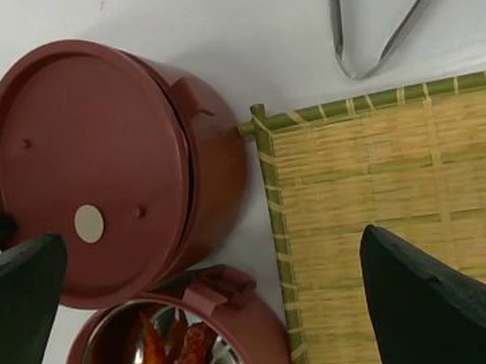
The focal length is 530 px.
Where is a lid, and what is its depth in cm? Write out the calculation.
Position in the image: (82, 140)
Edge pixels: (11, 70), (167, 266)
Size in pixels = sqrt((167 - 11)^2 + (266 - 70)^2) = 251 px
Actual size: about 14.2 cm
Distance = focal length * actual size / size in pixels = 530 * 14.2 / 251 = 30.0 cm
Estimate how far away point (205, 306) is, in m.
0.31
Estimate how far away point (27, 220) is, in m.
0.32
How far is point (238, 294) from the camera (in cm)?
33.2
